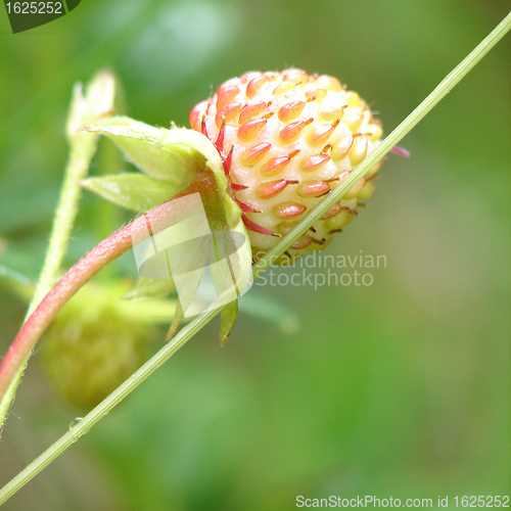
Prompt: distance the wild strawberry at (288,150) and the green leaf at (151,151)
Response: 0.8 cm

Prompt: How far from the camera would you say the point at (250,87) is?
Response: 4.9 cm

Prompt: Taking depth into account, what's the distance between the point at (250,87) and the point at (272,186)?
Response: 0.6 cm

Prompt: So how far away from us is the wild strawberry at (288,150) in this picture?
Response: 4.8 cm

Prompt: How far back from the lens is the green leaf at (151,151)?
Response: 4.9 cm

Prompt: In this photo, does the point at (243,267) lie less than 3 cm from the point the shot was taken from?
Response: No

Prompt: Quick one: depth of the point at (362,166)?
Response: 4.8 cm

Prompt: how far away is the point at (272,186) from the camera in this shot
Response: 4.7 cm

